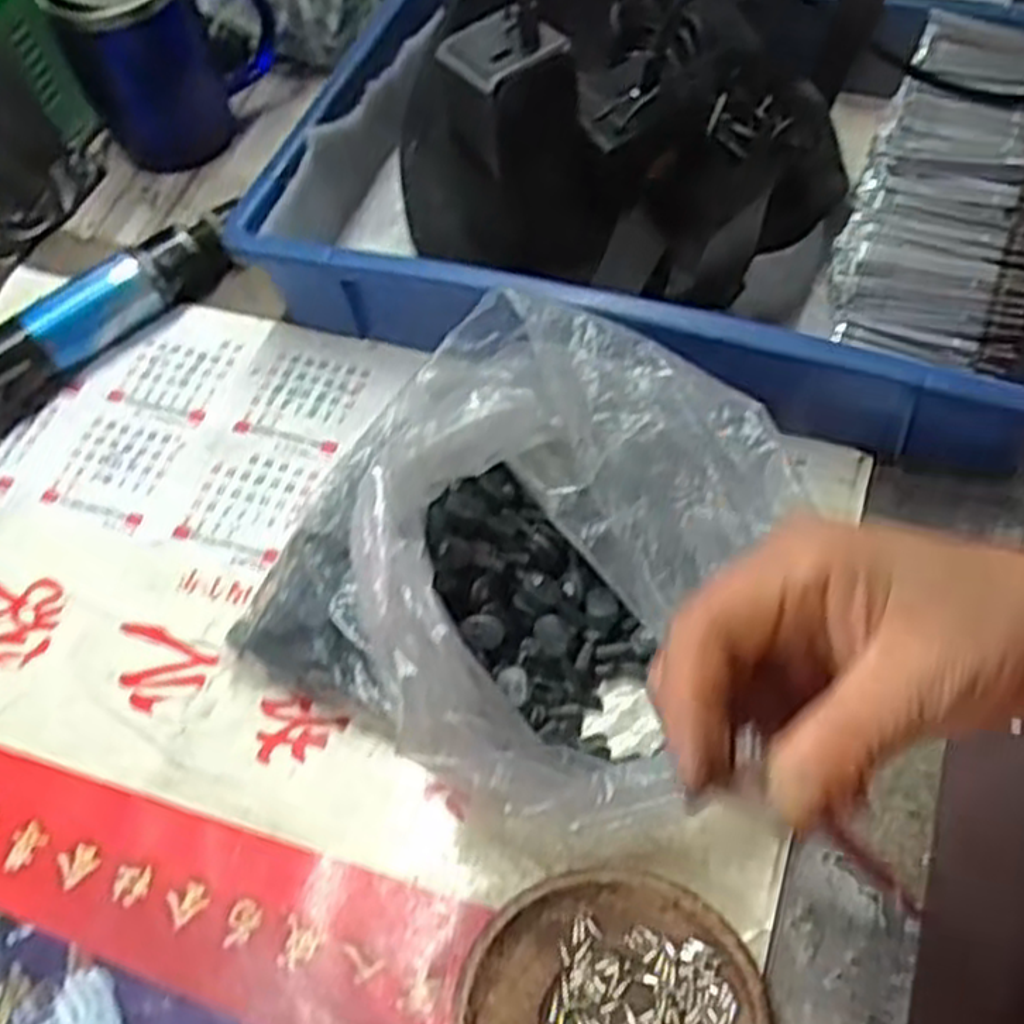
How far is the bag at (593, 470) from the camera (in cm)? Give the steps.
Endpoints: (681, 356), (433, 773)
Physical span ≈ 21.6 cm
Span in pixels = √((681 − 433)² + (773 − 356)²) = 485 px
Focal length ≈ 1020 px
Distance = focal length × physical span / span in pixels = 1020 × 21.6 / 485 = 45.4 cm
